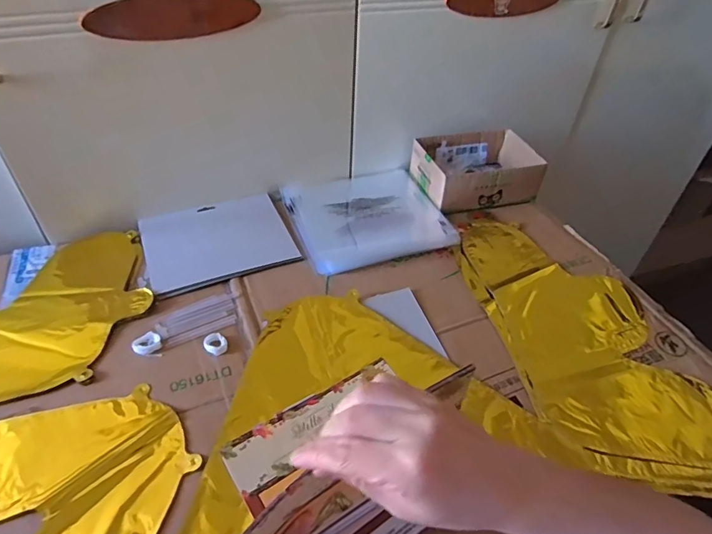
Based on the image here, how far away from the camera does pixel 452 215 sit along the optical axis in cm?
79.2

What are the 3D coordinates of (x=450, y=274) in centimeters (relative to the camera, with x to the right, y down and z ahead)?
(13.3, 1.0, 66.5)

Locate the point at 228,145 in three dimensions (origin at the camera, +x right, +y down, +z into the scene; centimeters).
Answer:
(-18.3, -17.5, 69.4)

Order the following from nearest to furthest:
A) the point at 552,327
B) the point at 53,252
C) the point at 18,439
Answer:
1. the point at 18,439
2. the point at 552,327
3. the point at 53,252

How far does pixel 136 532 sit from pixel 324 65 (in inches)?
23.39

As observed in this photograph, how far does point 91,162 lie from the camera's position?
0.642 metres

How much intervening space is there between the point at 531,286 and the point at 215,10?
1.764ft

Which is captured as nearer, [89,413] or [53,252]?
[89,413]

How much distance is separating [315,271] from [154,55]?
0.332m

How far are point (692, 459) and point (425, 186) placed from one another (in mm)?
514

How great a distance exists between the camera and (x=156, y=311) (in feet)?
1.945

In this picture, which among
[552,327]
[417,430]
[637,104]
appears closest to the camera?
[417,430]

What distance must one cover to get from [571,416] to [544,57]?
67.2 centimetres

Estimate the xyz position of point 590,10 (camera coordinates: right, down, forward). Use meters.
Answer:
(0.392, -0.428, 0.790)

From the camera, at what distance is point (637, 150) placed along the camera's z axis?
131.0 centimetres

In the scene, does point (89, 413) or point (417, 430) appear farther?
point (89, 413)

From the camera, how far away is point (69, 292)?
600 mm

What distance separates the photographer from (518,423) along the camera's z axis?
1.660 feet

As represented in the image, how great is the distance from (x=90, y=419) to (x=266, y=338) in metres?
0.193

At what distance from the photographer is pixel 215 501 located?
43.3 cm

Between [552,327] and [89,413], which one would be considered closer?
[89,413]

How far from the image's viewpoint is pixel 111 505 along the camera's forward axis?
1.415ft

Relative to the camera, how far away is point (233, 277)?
640mm
